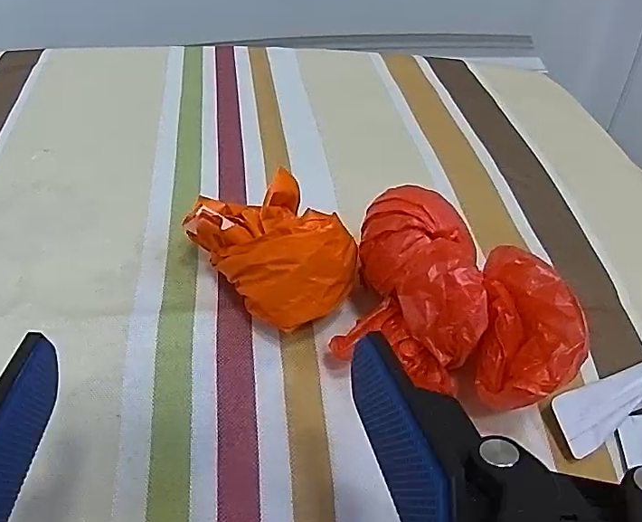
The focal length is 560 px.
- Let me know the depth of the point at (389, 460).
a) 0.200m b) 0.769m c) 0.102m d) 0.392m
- c
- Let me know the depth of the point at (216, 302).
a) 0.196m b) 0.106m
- a
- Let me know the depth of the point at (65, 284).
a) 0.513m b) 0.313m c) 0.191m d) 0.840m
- c
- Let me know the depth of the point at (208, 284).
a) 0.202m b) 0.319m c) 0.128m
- a
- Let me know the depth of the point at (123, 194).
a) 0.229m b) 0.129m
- a
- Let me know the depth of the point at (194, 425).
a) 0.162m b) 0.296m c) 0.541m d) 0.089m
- a
